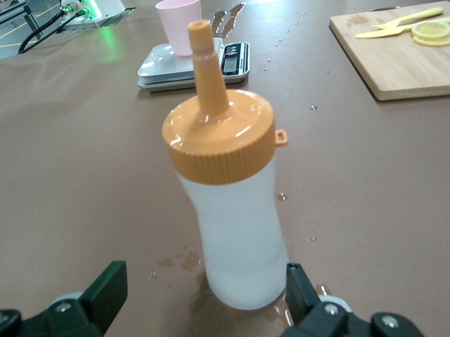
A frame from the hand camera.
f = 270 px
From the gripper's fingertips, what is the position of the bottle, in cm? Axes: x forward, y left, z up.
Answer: (-5.6, -0.9, 7.1)
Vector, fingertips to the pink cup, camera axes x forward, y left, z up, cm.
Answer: (27.2, 6.9, 31.2)
